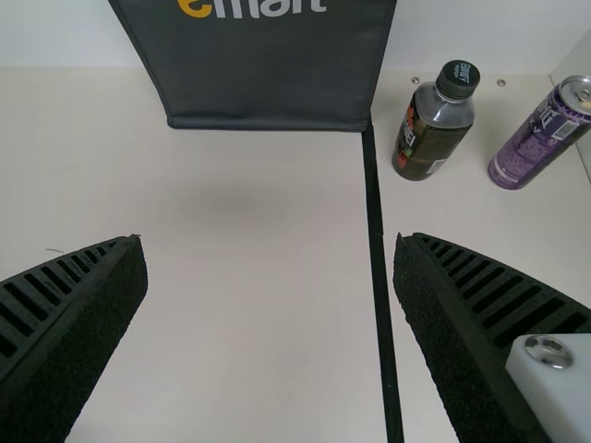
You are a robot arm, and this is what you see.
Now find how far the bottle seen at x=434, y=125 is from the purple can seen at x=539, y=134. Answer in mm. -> approx. 129 millimetres
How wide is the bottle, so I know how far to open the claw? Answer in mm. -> approx. 72 millimetres
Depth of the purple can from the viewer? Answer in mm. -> approx. 417 millimetres
